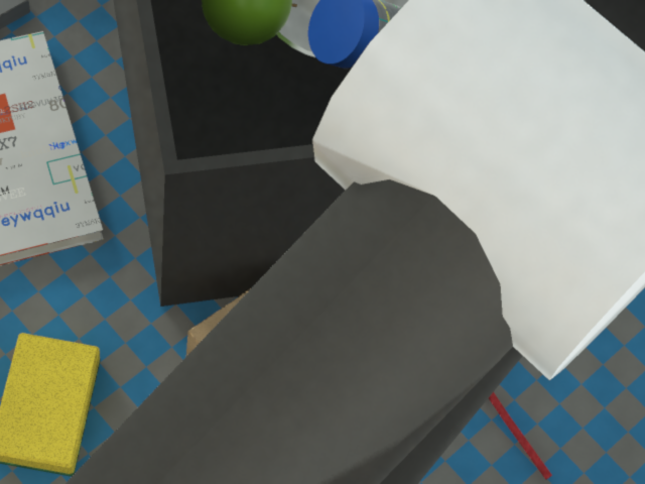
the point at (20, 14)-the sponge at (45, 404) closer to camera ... The sponge at (45, 404)
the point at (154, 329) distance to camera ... 105 centimeters
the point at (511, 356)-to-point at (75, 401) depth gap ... 43 centimeters
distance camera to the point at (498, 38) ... 47 centimeters
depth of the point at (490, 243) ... 47 centimeters
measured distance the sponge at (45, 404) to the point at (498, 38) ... 61 centimeters
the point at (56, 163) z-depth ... 108 centimeters
